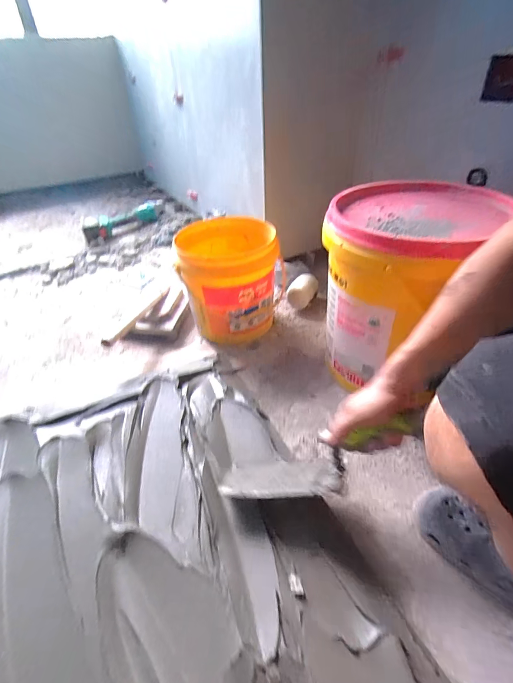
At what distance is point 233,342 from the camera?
2.955ft

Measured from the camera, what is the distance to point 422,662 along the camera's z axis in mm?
395

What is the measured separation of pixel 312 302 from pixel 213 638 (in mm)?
750

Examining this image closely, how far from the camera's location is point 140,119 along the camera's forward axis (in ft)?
5.581

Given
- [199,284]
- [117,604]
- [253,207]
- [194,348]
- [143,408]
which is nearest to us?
[117,604]

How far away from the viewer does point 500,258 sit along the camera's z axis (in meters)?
0.370

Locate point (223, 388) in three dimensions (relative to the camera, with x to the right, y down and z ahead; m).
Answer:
(-0.067, 0.094, 0.715)

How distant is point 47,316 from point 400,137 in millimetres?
1077

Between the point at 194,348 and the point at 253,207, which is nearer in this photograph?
the point at 194,348

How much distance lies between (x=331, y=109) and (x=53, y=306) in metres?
0.933

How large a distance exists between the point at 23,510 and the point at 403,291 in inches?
25.21

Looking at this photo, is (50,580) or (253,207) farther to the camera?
(253,207)

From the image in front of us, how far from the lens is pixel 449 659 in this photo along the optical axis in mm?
414

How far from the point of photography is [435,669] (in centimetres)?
39.3

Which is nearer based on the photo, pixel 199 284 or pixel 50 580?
pixel 50 580

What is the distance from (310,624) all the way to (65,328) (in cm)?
87.9

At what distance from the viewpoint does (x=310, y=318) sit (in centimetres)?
95.7

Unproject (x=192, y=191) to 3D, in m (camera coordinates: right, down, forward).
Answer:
(-0.264, -0.613, 1.454)

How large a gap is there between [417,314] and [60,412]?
2.097 feet

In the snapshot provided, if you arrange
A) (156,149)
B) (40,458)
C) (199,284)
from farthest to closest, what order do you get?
(156,149) → (199,284) → (40,458)

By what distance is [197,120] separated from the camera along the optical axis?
46.13 inches

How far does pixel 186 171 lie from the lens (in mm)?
1444

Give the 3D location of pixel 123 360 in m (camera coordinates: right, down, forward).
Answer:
(-0.330, 0.046, 0.882)
